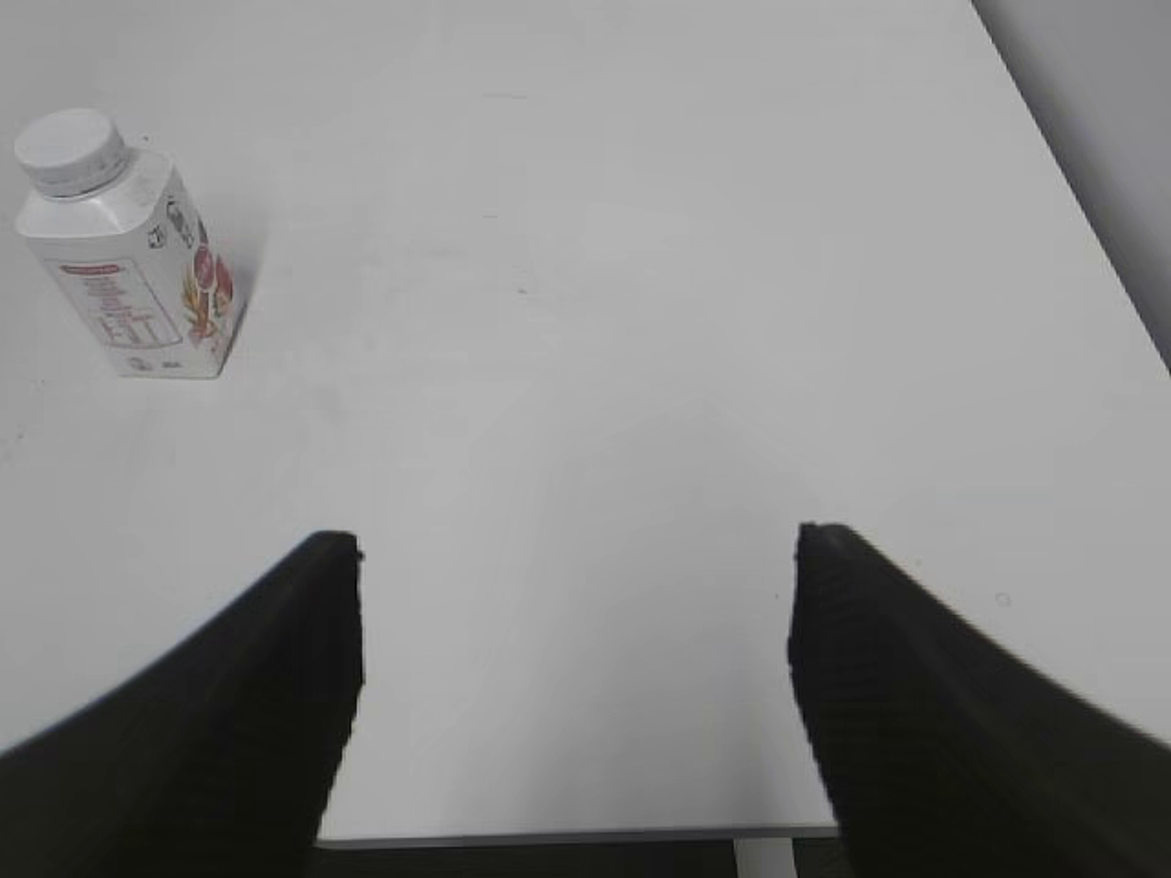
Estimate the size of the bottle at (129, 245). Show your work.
True size: about 13.3 cm
Edge pixels: (38, 120), (221, 372)
Apparent size = sqrt((221 - 38)^2 + (372 - 120)^2) = 311 px
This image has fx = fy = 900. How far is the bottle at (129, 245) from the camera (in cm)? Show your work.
Depth = focal length * true size / apparent size = 900 * 13.3 / 311 = 38.5 cm
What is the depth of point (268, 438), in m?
0.425
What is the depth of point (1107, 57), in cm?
53.9
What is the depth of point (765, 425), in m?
0.425
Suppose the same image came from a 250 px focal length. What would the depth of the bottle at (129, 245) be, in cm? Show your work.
Depth = focal length * true size / apparent size = 250 * 13.3 / 311 = 10.7 cm
